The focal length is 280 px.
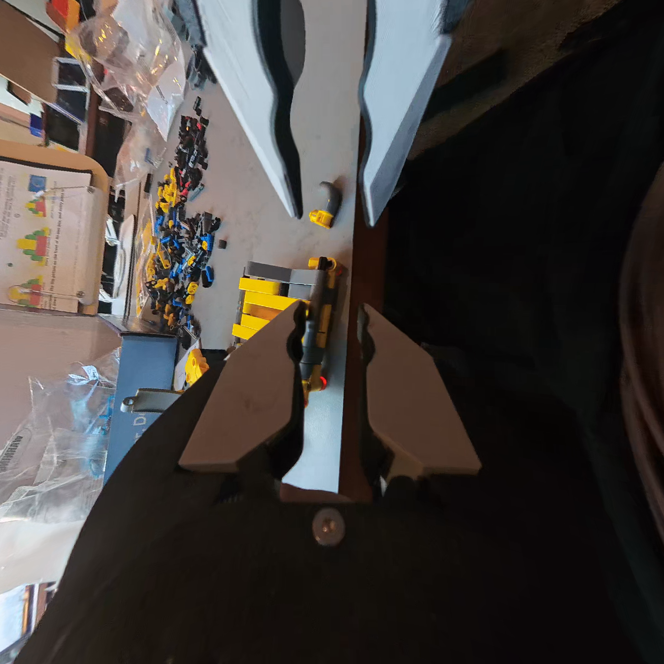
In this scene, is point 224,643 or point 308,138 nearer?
point 224,643

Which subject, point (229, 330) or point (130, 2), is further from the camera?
point (130, 2)

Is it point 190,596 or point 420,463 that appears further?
point 420,463

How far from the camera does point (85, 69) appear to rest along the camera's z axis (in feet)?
1.370

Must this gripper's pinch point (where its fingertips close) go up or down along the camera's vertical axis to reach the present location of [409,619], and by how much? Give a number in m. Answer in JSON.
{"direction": "down", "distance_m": 0.056}

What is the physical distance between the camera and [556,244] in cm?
15.2

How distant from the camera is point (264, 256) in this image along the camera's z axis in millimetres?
214

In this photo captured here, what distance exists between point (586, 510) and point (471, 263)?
0.525 ft

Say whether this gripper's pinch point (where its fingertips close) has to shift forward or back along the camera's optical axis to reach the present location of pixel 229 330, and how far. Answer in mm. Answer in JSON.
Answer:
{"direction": "forward", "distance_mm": 94}

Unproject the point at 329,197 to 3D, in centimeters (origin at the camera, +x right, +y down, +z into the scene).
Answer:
(-0.1, -7.6, 15.7)

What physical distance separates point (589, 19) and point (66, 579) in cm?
108.2

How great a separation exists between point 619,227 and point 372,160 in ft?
0.411

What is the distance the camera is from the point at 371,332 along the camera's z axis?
0.108 m

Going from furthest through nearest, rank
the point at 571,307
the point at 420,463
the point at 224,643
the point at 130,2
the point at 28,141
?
1. the point at 28,141
2. the point at 130,2
3. the point at 571,307
4. the point at 420,463
5. the point at 224,643

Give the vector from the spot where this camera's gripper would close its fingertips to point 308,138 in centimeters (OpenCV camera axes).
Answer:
(-1.5, -11.3, 3.2)

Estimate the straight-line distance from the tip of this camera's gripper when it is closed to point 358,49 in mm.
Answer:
145

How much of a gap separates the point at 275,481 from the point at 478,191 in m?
0.202

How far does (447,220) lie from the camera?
0.194 m

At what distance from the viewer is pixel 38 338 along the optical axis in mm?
442

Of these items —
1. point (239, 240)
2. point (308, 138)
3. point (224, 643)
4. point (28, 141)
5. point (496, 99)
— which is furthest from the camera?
point (28, 141)

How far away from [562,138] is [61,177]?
0.724 m

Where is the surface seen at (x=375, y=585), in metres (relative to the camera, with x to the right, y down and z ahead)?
(0.007, 0.039, 0.043)

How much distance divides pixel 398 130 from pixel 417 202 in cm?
12.7

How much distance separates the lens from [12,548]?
24.2cm

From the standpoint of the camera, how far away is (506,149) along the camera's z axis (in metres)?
0.170

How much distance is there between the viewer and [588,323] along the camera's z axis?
144mm

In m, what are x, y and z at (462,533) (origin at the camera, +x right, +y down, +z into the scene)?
(0.023, 0.035, 0.049)
